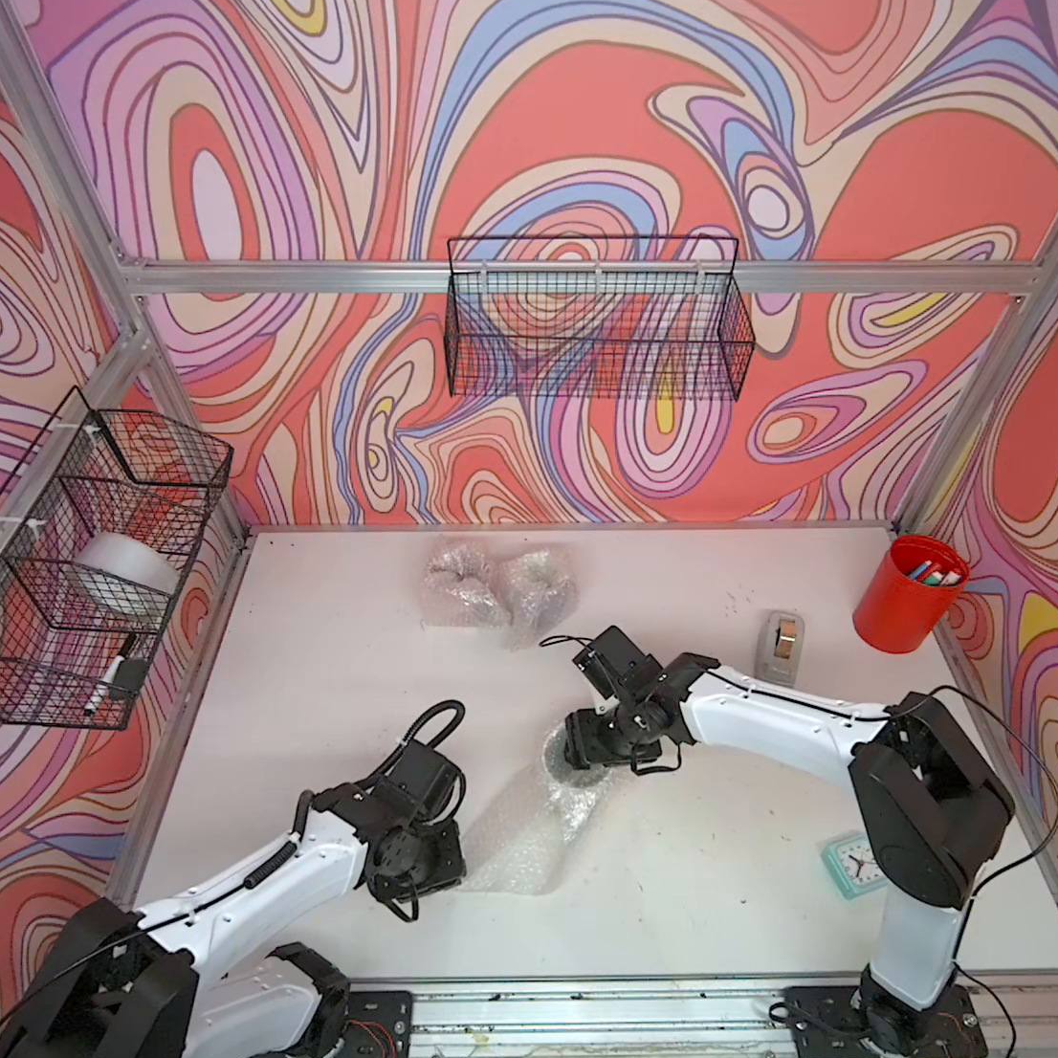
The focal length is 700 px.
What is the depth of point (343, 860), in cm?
56.6
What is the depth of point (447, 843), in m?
0.77
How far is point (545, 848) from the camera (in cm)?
87.5
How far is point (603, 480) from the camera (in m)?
1.20
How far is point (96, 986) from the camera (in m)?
0.46
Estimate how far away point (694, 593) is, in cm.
114.0
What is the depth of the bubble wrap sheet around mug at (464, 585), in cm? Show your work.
True span ≈ 12.9 cm
Endpoints: (420, 585), (508, 585)
Span in the image = 508 - 420 = 88 px
Depth = focal length · true span / span in the image = 700 · 12.9 / 88 = 102.6 cm
